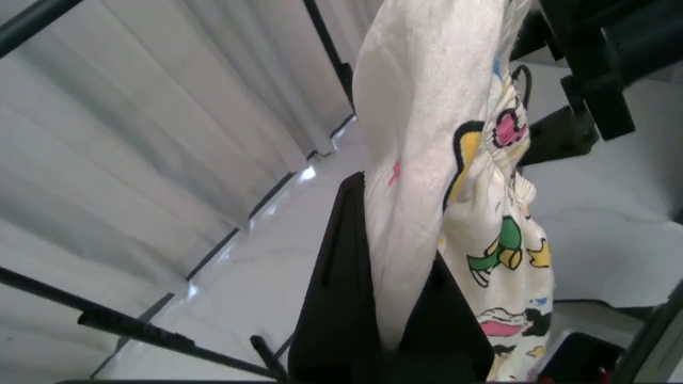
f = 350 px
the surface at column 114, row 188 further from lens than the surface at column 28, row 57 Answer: Yes.
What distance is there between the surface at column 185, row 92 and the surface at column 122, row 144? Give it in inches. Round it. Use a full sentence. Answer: The vector from the surface at column 185, row 92 to the surface at column 122, row 144 has a length of 11 inches.
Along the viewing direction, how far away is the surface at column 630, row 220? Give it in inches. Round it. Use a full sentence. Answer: In camera coordinates, the surface at column 630, row 220 has a depth of 41 inches.
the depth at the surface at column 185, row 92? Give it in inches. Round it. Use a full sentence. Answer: In camera coordinates, the surface at column 185, row 92 has a depth of 50 inches.
